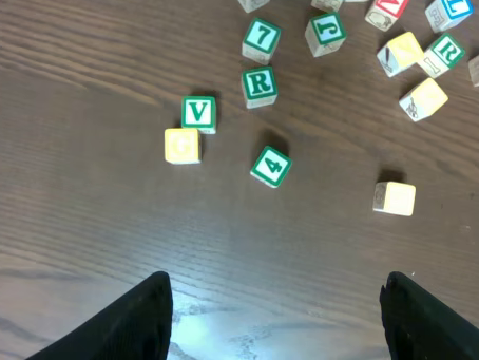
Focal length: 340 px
If you packed items into a bag while scanning the picture left to right, would the green-framed cube at column 273, row 164 go in after the yellow-faced cube at column 181, row 138?
1: no
2: yes
=> 2
If a tool must reach the yellow-faced cube at column 181, row 138 from the side facing the green-framed cube at column 273, row 164, is that left or right, from the camera's view?
1: right
2: left
=> 1
